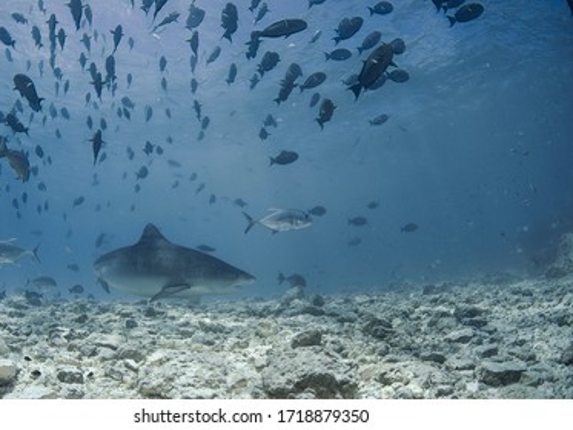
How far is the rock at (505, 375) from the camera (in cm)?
361.1
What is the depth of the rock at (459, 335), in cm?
502.3
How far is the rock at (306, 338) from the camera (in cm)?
462.1
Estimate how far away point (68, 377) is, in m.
3.869
